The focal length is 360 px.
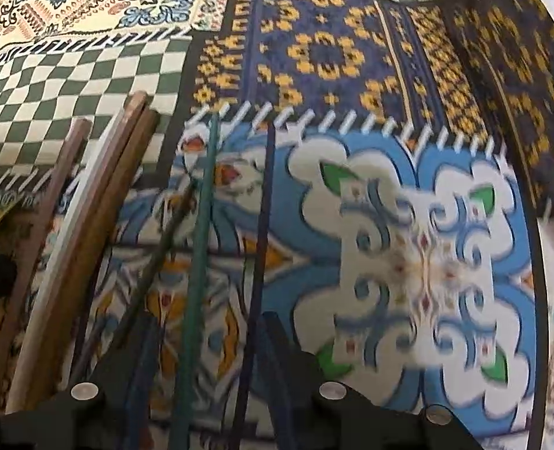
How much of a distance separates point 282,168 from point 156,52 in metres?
0.105

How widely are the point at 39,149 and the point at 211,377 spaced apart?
14.5cm

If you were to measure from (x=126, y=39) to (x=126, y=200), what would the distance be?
11.9cm

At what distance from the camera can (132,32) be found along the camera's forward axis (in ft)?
0.626

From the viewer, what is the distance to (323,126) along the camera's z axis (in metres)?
0.161

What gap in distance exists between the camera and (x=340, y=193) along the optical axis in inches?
5.75

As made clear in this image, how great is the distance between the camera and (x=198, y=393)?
116mm

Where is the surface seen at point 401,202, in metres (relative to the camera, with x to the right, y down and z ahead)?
(0.053, -0.010, 0.146)

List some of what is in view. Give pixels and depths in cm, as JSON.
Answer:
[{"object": "green stick", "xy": [195, 306], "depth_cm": 12.7}, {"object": "dark blue stick", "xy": [255, 294], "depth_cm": 13.0}]

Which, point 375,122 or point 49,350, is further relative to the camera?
point 375,122

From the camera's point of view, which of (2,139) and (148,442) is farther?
(2,139)

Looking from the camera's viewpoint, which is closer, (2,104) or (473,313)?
(473,313)

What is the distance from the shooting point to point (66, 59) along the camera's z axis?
181 millimetres

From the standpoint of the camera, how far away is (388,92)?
0.172 metres

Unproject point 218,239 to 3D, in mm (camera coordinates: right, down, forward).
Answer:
(-23, 6, 137)

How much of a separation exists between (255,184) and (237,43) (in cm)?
9.4

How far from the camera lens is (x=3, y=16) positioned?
8.00 inches

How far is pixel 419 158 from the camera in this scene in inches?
6.19
